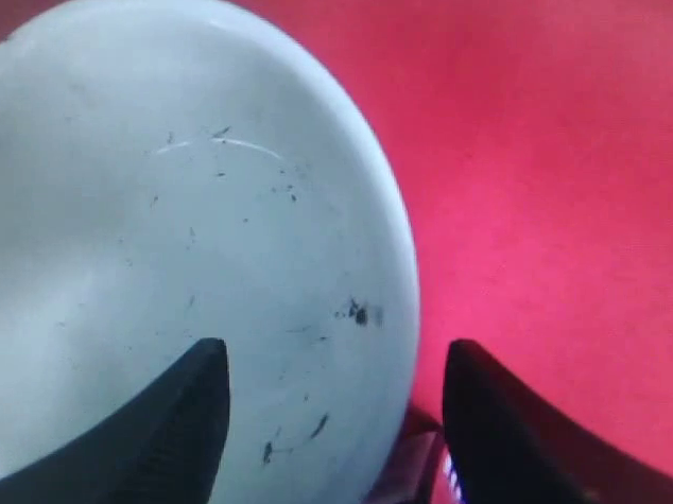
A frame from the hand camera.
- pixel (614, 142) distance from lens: 12.3 centimetres
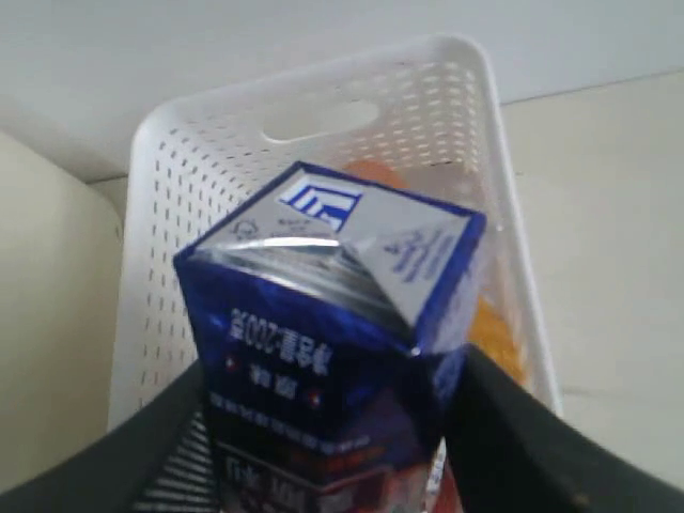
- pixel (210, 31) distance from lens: 21.8 centimetres
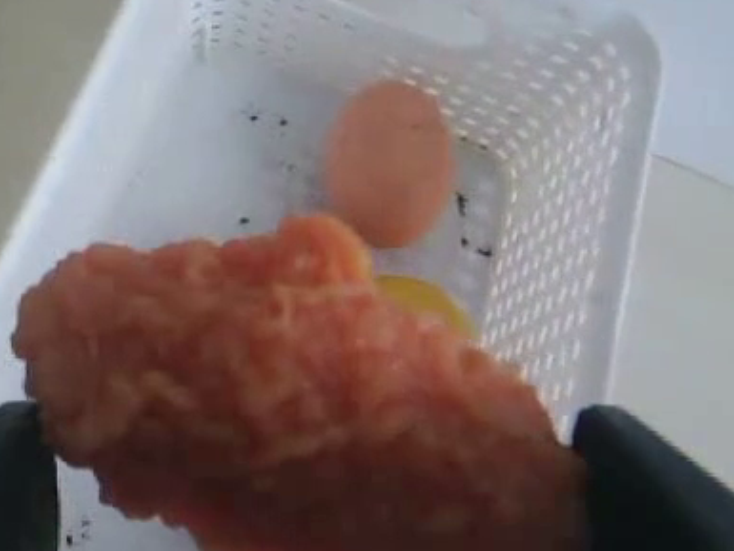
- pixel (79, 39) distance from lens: 32.0 centimetres
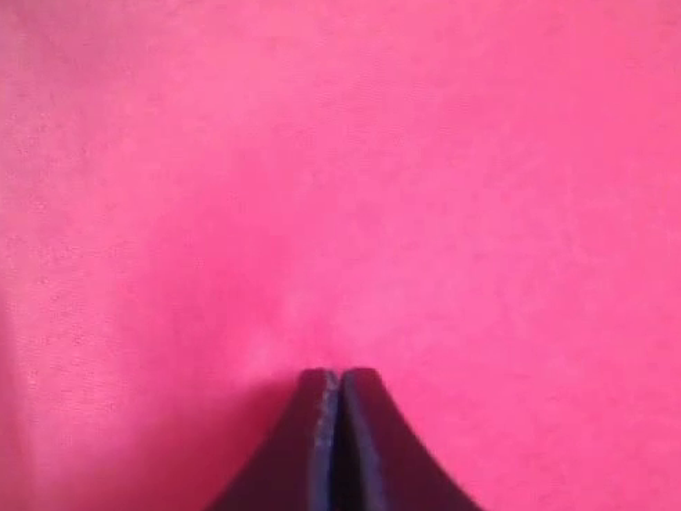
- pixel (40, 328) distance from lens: 12.9 centimetres
